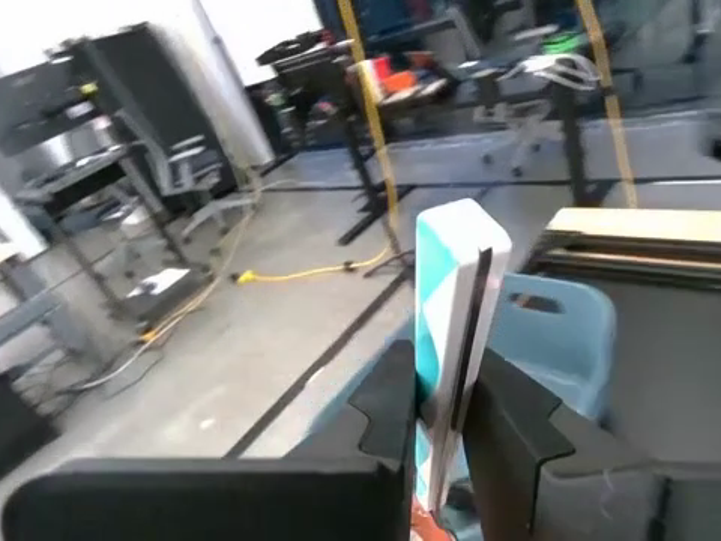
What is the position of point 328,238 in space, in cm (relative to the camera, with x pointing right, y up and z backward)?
(-21.6, 22.1, -337.2)

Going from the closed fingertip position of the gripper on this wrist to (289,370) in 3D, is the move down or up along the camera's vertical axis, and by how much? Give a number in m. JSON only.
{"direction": "down", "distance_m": 0.447}

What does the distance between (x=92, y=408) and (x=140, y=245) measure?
1825 millimetres

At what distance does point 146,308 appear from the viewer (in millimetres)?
3175

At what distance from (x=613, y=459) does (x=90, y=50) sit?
468.4 cm

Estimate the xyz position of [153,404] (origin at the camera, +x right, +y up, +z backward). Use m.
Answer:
(-1.026, -0.672, -2.472)

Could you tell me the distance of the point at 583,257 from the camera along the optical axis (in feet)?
2.15

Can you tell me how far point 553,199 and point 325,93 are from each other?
4.457 feet

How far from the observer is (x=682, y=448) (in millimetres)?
399

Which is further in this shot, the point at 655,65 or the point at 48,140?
the point at 655,65

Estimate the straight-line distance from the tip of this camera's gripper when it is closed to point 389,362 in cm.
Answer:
2.2

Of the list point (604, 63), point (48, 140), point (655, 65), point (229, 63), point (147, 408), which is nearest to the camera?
point (604, 63)

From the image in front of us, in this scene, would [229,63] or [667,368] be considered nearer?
[667,368]

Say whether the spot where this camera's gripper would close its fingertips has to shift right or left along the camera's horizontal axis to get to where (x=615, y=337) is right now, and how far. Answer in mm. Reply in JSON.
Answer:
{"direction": "right", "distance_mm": 271}

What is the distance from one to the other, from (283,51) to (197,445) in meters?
1.87

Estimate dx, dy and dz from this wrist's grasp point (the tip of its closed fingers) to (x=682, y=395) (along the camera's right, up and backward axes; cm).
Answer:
(29.0, -9.9, -33.1)

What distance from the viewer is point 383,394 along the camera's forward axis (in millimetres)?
76

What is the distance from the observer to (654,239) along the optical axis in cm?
62.8

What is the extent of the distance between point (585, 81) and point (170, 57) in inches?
145.87

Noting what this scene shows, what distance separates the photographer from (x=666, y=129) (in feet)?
9.33

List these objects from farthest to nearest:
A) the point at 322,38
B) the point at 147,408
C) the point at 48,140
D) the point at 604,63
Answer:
the point at 48,140, the point at 147,408, the point at 322,38, the point at 604,63

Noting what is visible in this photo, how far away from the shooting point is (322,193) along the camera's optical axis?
4165 mm

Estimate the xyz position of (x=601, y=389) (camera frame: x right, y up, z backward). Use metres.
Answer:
(0.211, -0.105, -0.411)

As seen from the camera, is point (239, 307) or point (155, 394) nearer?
point (155, 394)

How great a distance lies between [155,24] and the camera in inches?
178.75

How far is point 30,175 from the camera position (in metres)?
2.91

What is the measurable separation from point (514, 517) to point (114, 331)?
3.53m
